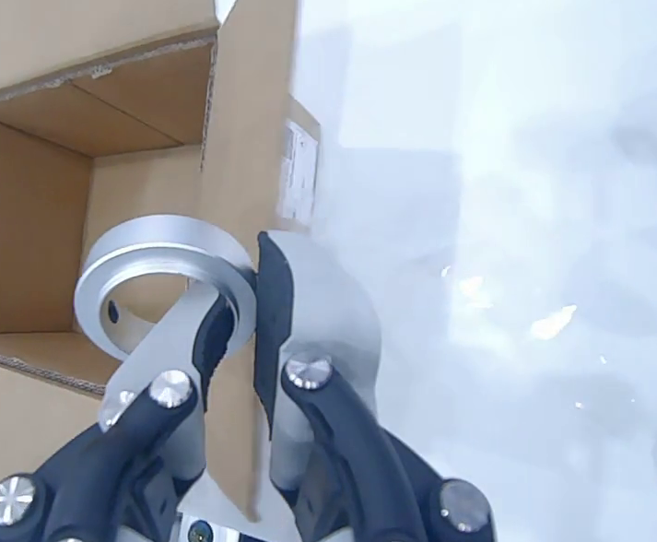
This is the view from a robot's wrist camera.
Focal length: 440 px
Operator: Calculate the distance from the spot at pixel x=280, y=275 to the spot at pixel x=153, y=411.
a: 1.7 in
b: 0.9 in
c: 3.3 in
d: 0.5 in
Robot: a: 1.7 in
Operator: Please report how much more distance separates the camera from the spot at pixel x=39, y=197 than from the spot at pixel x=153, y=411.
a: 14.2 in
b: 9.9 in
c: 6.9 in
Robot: a: 14.2 in
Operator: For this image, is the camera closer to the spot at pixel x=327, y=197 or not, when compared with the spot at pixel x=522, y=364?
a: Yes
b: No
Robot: b: No
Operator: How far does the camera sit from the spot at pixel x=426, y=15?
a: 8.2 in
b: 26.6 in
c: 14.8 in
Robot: c: 14.8 in
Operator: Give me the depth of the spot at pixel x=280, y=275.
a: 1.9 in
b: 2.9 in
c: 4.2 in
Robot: c: 4.2 in
